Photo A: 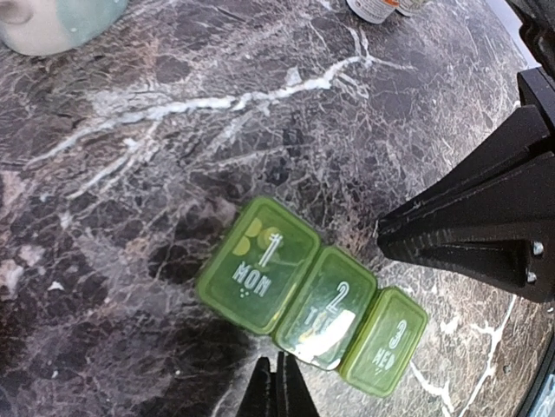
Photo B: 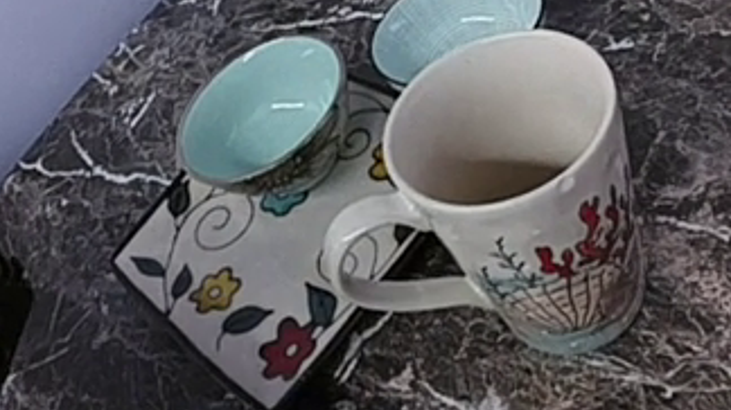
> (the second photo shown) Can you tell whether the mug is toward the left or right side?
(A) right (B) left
(A) right
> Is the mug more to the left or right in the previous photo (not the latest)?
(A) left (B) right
(A) left
